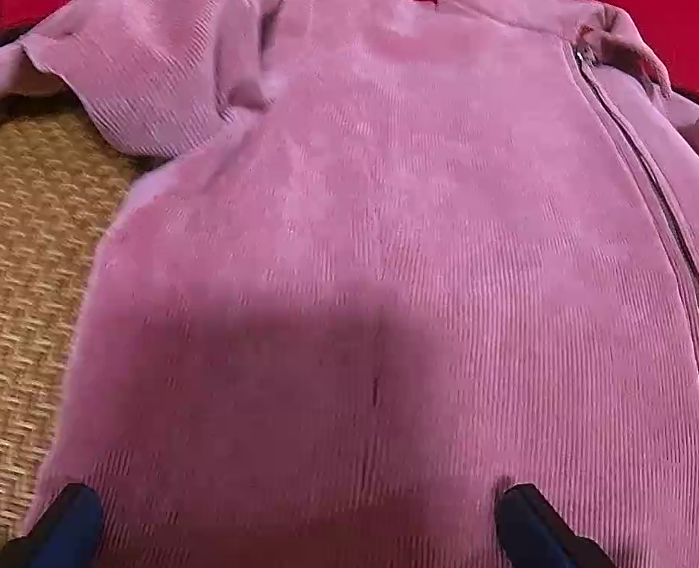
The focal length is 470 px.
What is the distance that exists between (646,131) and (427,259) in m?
0.165

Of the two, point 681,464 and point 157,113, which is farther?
point 157,113

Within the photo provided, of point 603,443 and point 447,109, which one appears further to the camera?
point 447,109

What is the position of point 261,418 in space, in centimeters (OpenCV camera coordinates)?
(-2.2, 3.3, 11.1)

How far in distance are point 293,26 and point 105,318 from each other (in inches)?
7.60

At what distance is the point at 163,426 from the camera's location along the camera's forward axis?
0.107 m

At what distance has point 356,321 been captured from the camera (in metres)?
0.128

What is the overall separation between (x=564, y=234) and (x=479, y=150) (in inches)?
1.99

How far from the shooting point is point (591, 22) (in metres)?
0.266

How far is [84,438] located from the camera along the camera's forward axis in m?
0.102

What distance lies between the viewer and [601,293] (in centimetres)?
14.0

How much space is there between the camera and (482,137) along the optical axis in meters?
0.188

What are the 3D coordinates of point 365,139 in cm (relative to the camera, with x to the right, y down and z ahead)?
(0.7, -5.7, 17.8)

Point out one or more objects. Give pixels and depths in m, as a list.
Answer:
- pink corduroy jacket (414, 317): 0.129 m

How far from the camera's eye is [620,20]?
274mm

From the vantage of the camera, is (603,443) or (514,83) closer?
(603,443)

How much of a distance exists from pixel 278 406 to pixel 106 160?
12.8cm

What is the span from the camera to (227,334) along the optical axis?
122mm
